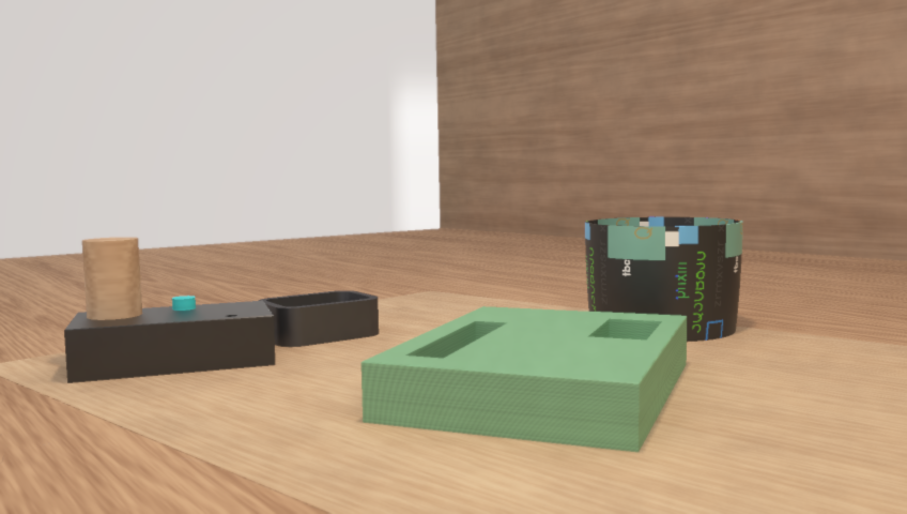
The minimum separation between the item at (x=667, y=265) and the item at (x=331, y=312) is 16 cm.
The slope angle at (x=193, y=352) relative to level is 90°.
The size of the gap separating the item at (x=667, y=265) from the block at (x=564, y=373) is 6 cm.
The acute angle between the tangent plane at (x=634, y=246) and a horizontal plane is 89°.
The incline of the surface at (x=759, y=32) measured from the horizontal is 90°.
